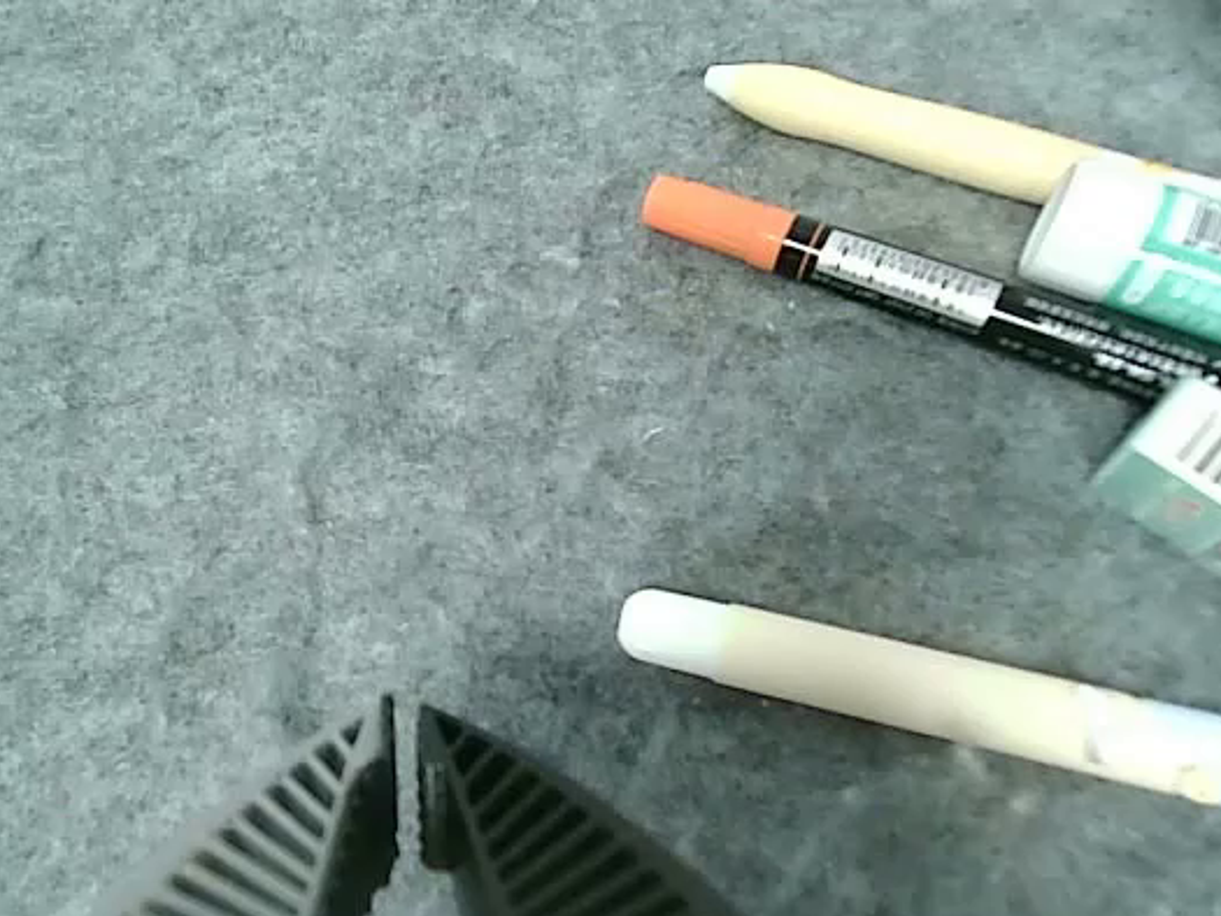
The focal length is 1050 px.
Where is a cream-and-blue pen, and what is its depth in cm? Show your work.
Position in the image: (1008, 710)
Opposite edges: (918, 730), (938, 651)
Size in the image = √((938 − 918)² + (730 − 651)²) = 81 px
True size ≈ 1.2 cm
Distance from the camera = focal length × true size / size in the image = 1050 × 1.2 / 81 = 15.6 cm
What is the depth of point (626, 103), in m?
0.201
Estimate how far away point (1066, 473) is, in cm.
16.7
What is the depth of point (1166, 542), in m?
0.161
